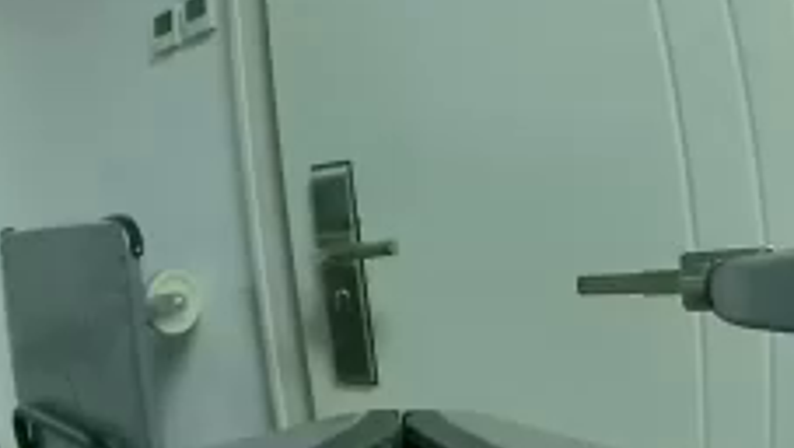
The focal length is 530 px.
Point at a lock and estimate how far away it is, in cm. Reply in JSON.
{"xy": [337, 274], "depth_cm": 76.0}
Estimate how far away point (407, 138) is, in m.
0.718
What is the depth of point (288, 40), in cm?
81.9
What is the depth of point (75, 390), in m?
0.926
